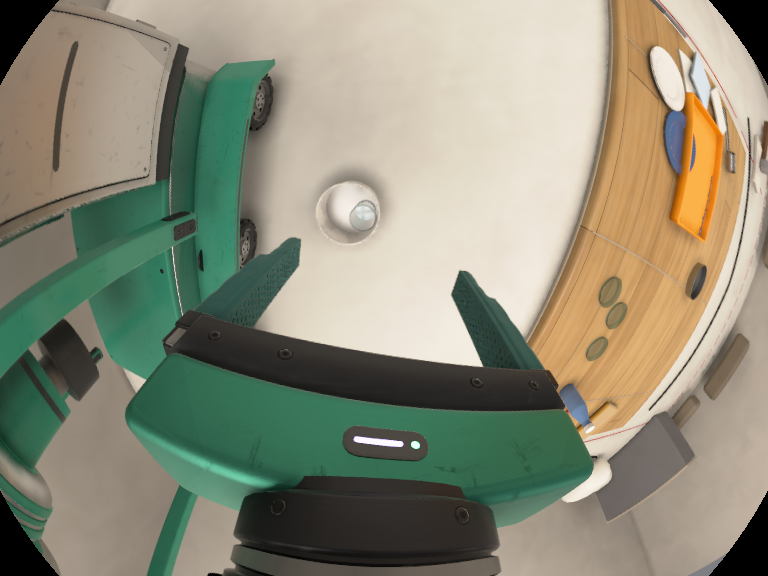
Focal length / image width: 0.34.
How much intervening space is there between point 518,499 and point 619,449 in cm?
266.5

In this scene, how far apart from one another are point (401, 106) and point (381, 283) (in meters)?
0.363

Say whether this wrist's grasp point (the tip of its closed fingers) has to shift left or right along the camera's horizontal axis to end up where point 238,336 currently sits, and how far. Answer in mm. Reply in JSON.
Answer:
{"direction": "left", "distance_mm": 40}

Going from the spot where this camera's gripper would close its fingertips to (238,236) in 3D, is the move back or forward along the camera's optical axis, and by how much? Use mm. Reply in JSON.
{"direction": "forward", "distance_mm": 163}

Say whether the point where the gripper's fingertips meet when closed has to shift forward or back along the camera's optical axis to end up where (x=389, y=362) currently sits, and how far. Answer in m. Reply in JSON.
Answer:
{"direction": "back", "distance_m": 0.131}

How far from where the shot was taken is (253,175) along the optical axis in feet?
1.480

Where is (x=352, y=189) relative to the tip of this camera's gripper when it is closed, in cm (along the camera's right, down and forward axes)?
(-5.5, -16.9, 25.8)

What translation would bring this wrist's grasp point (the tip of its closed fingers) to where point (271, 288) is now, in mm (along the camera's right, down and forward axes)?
(-63, 17, -61)

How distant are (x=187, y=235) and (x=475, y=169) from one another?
49.2cm

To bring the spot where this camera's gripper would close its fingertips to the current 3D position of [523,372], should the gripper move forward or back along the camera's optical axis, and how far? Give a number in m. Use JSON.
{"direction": "back", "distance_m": 0.125}

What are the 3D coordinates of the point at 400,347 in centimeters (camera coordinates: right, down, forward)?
(4.1, 14.9, 64.2)

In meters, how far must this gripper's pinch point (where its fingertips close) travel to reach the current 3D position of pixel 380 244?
0.323

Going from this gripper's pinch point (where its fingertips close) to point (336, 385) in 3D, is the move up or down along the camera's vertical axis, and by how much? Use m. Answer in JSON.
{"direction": "down", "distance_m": 0.042}

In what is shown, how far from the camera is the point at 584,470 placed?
45 millimetres

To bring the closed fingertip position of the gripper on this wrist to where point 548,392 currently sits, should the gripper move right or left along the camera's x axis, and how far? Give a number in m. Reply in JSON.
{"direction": "right", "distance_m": 0.062}

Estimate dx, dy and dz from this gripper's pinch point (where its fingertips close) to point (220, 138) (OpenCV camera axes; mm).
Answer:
(-239, -206, 84)

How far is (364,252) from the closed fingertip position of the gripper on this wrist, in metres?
0.329

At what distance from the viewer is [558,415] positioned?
64 mm

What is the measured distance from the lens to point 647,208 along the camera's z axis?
40.7 centimetres

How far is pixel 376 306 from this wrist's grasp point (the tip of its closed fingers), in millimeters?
385
